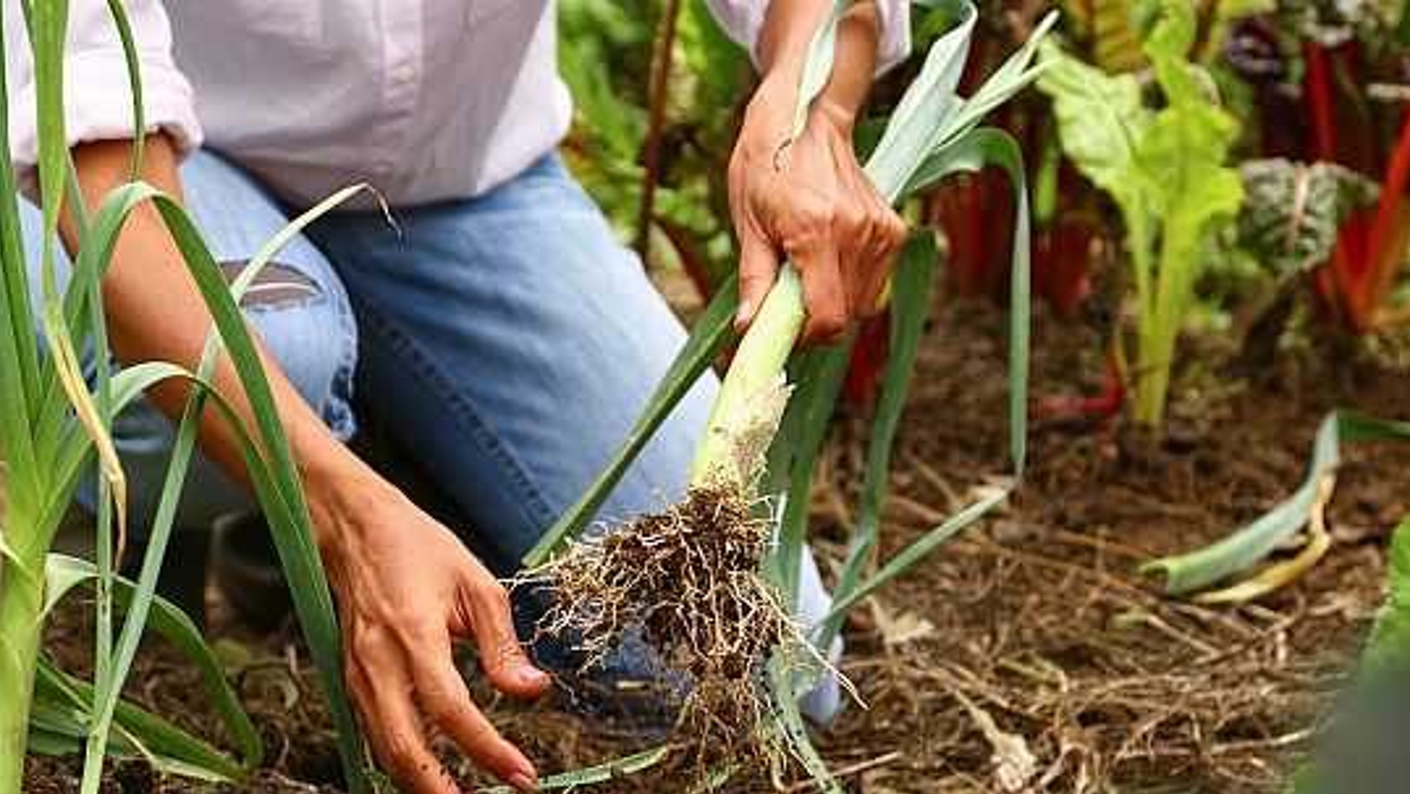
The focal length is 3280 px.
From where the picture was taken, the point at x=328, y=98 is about 66.0 inches away.
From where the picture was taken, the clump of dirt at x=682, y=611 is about 52.9 inches away.
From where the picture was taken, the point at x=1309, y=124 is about 91.4 inches away.
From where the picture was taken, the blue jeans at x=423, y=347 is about 71.6 inches away.
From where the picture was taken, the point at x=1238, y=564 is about 75.9 inches away.
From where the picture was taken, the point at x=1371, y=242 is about 89.1 inches away.
